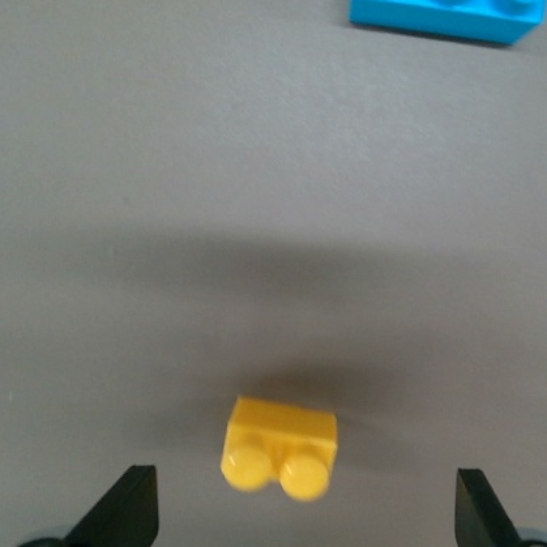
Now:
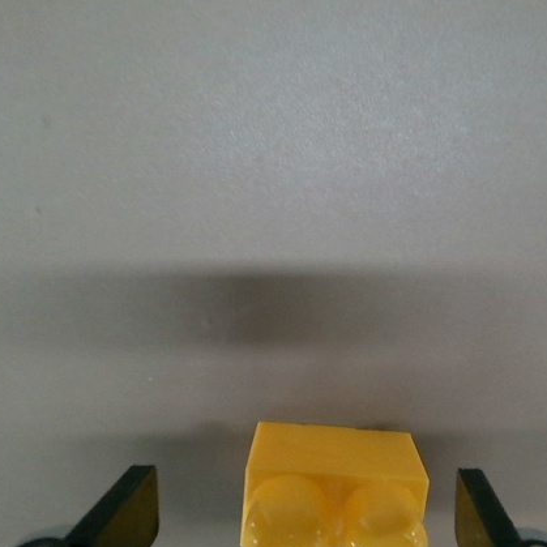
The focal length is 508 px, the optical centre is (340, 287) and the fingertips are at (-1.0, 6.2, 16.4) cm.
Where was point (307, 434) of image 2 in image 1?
[271, 410]
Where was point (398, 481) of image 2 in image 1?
[321, 442]
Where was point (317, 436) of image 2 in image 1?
[277, 412]
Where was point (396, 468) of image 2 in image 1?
[321, 435]
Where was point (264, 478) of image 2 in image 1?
[240, 433]
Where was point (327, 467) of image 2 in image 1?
[280, 432]
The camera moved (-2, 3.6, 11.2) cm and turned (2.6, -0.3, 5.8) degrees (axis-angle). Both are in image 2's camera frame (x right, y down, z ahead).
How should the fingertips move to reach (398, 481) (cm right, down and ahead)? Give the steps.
Match in image 1: (321, 442)
Lens distortion: small
Corrected for the turn = (321, 442) rotated by (-2.6, 0.3, -5.8) degrees = (341, 469)
Shift in x = 341 - 398 = -57 px
Pixels from centre = 341 - 340 = 1 px
Depth = (focal length * move right - pixels from centre * move ahead) / shift = (508 * (-2) - 1 * 11.2) / (-57) = (-1016 - 11.2) / (-57) = -1027.2 / (-57) = 18.0 cm
Right of the camera = (x - centre x) * depth / focal length = (398 - 340) * 18.0 / 508 = 2.1 cm
Down from the camera = (y - centre y) * depth / focal length = (481 - 287) * 18.0 / 508 = 6.9 cm
Offset = (right, down, depth) - fingertips = (2.1, 6.9, 18.0) - (-1.0, 6.2, 16.4) = (3.1, 0.7, 1.6) cm
If I closed now, would that point be between the fingertips? no
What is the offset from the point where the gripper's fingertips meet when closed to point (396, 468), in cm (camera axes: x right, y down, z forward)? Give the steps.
Match in image 1: (321, 435)
Lens distortion: small
Corrected for the turn = (321, 435) rotated by (-2.6, 0.3, -5.8) degrees = (340, 461)
Shift in x = 340 - 396 = -56 px
Pixels from centre = 340 - 340 = 0 px
Depth = (focal length * move right - pixels from centre * move ahead) / shift = (508 * (-2) - 0 * 11.2) / (-56) = (-1016 - 0) / (-56) = -1016 / (-56) = 18.1 cm
Right of the camera = (x - centre x) * depth / focal length = (396 - 340) * 18.1 / 508 = 2.0 cm
Down from the camera = (y - centre y) * depth / focal length = (468 - 287) * 18.1 / 508 = 6.4 cm
Offset = (right, down, depth) - fingertips = (2.0, 6.4, 18.1) - (-1.0, 6.2, 16.4) = (3.0, 0.2, 1.7) cm
If I closed now, would that point be between the fingertips? no
